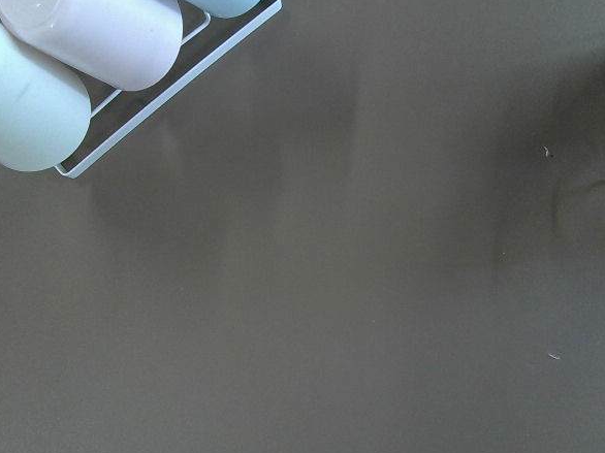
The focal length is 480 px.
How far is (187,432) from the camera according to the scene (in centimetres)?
37.6

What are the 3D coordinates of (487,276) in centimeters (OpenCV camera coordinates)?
(14.8, 4.0, 38.5)

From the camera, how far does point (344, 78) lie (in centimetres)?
39.5

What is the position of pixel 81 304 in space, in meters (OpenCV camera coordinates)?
(-0.178, 0.063, 0.382)

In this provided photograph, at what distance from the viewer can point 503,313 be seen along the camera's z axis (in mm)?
384

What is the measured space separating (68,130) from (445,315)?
0.303 meters

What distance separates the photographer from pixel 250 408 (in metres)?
0.377

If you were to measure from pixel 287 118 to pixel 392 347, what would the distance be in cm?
20.3

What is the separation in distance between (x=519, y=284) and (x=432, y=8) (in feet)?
0.773

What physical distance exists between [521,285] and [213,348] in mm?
251

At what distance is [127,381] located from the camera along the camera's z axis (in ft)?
1.241

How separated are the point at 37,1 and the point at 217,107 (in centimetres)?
16.5

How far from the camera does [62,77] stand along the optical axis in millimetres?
287

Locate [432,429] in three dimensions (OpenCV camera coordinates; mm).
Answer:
(102, 160, 377)

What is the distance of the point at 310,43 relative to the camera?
0.397 meters

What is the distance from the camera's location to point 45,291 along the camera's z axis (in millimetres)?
382

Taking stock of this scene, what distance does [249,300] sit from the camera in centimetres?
38.3

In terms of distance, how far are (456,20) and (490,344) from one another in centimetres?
26.5
